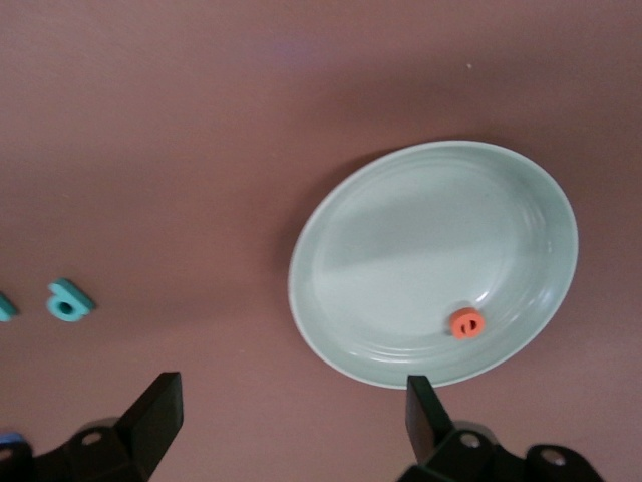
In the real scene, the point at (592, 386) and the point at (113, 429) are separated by 40.6 centimeters, point to point.
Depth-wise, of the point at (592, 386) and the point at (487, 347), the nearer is the point at (487, 347).
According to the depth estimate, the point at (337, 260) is 27.7 centimeters from the camera.
